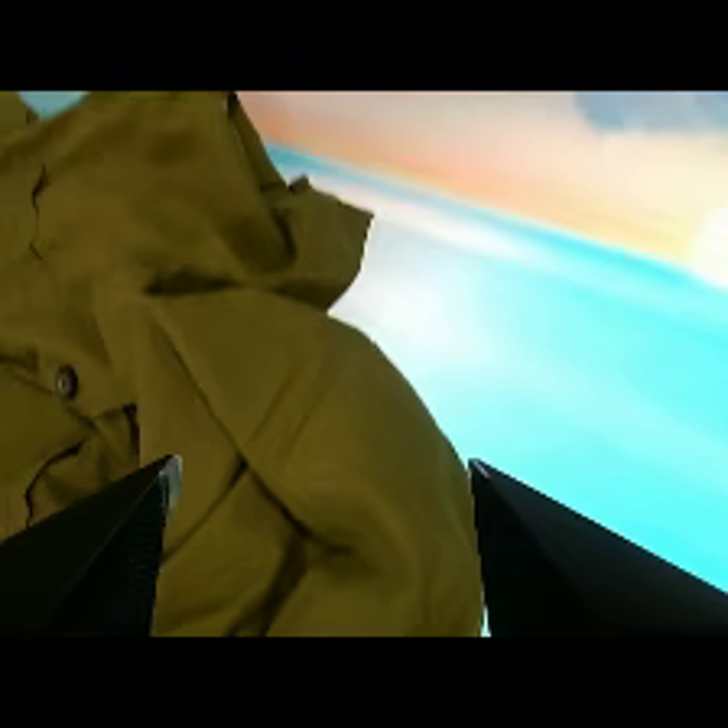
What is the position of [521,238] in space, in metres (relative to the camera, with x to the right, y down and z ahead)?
(0.106, -0.085, 0.384)

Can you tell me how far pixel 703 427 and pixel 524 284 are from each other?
0.108 metres

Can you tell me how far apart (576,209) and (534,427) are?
0.113 metres

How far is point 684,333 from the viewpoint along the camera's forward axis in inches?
13.61

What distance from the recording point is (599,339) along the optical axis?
36.0 cm

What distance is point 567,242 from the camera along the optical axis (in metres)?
0.375

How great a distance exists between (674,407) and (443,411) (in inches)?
4.20

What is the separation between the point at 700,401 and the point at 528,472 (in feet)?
0.270

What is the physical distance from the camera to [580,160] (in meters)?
0.378

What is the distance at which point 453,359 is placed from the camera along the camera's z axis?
15.20 inches

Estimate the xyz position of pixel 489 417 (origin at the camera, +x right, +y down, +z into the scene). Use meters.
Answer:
(0.087, 0.007, 0.374)

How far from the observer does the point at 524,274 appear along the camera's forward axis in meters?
0.380

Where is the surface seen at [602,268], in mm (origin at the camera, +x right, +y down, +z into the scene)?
(141, -66, 366)

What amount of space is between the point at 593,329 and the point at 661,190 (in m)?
0.074

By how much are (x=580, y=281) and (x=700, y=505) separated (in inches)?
4.69

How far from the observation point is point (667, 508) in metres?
0.335

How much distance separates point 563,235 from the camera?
0.376 m

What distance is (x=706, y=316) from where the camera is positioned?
1.126 ft
